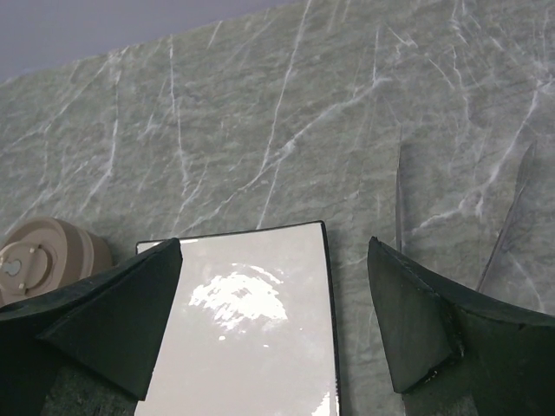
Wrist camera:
**Question:** How far off are the gripper fingertips from the white plate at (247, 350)? [cm] Digits only.
**Answer:** 20.7

